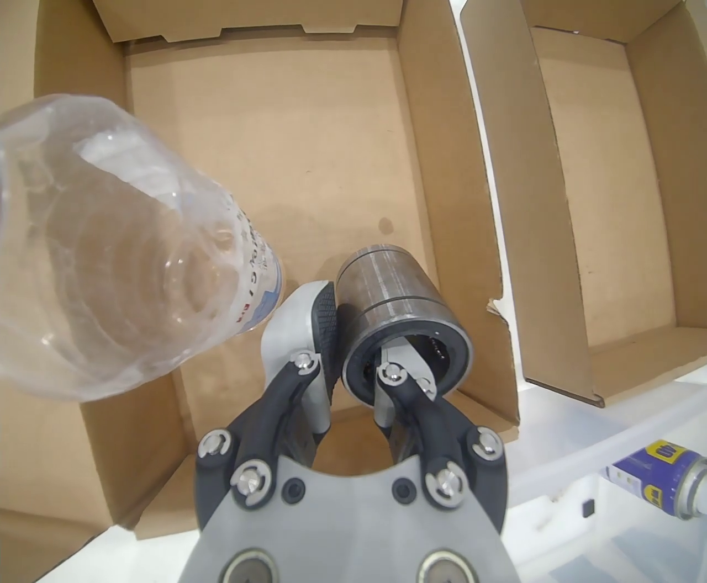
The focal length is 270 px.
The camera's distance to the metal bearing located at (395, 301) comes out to 11 cm.
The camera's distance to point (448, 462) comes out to 6 cm.
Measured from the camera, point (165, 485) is 15 cm away.
